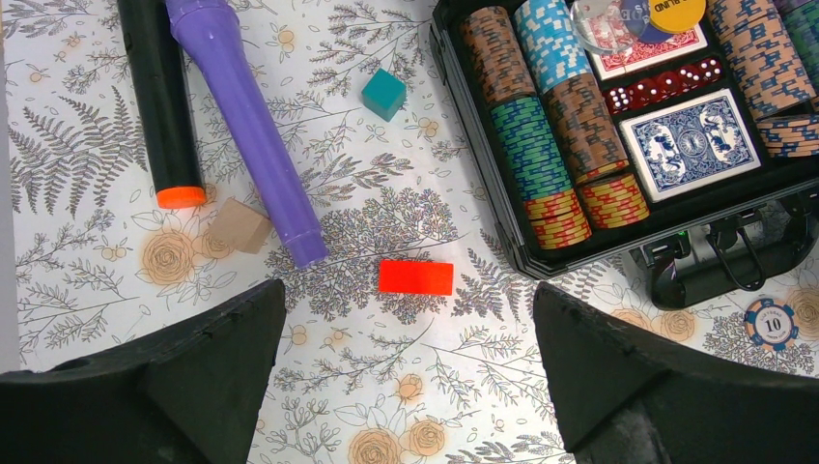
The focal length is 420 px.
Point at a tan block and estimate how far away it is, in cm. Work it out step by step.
Position in the image: (240, 227)
Edge pixels: (217, 214), (264, 240)
Size in the image = √((264 - 217)² + (240 - 214)²) = 54 px
Actual size ≈ 3.8 cm
Depth = focal length · actual size / size in the image = 420 · 3.8 / 54 = 29.6 cm
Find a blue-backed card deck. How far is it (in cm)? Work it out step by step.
Position in the image: (690, 144)
Edge pixels: (677, 104), (704, 186)
Size in the image = √((704 - 677)² + (186 - 104)²) = 86 px
Actual size ≈ 6.6 cm
Depth = focal length · actual size / size in the image = 420 · 6.6 / 86 = 32.2 cm
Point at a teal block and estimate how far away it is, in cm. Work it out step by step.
Position in the image: (384, 91)
Edge pixels: (373, 110), (396, 77)
Size in the image = √((396 - 373)² + (110 - 77)²) = 40 px
Actual size ≈ 3.0 cm
Depth = focal length · actual size / size in the image = 420 · 3.0 / 40 = 31.5 cm
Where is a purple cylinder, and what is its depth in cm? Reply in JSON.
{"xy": [206, 33], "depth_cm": 29.7}
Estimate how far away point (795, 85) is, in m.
0.295
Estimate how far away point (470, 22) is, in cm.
30.3
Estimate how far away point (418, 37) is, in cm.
34.5
